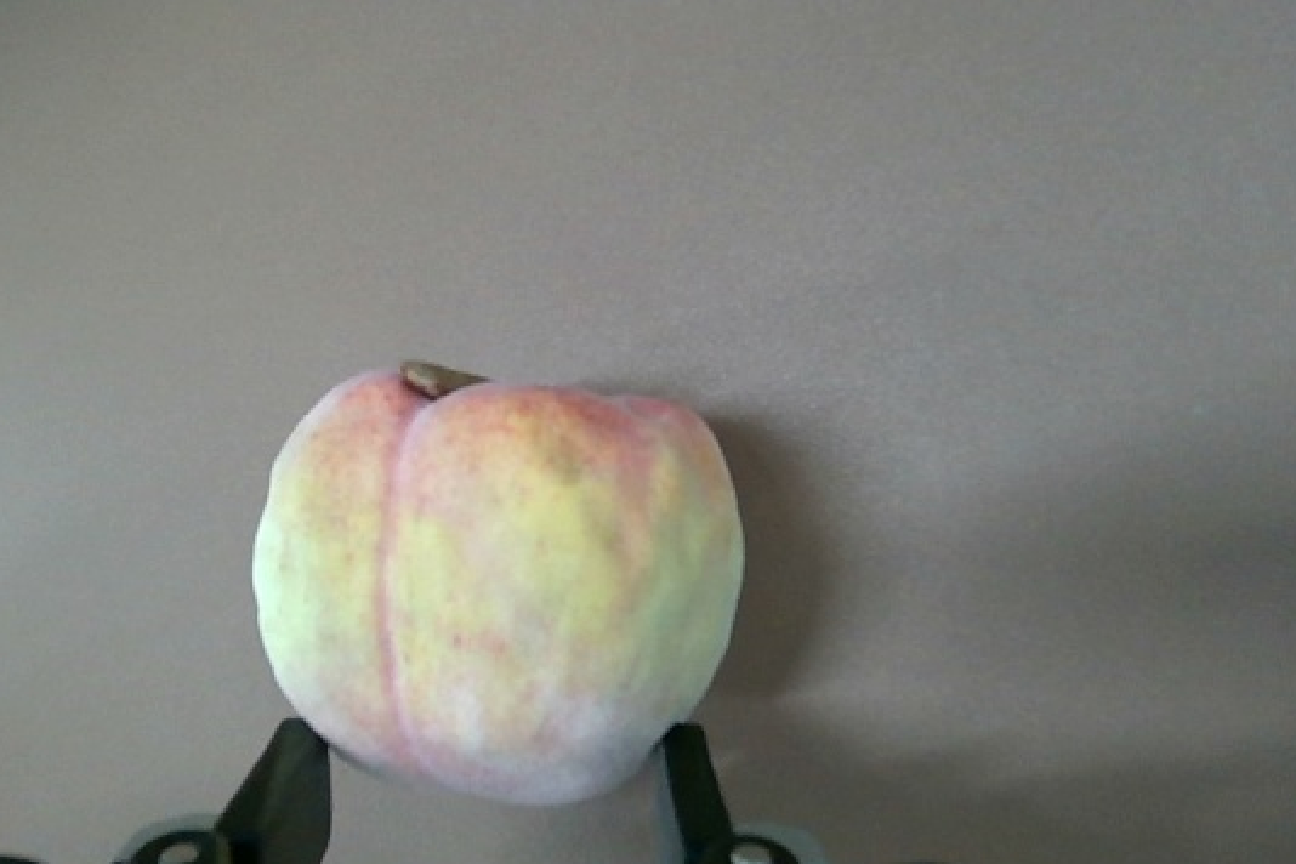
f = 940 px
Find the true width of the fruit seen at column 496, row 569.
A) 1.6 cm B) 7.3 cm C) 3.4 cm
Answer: B
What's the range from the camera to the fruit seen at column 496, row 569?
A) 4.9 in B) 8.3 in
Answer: A
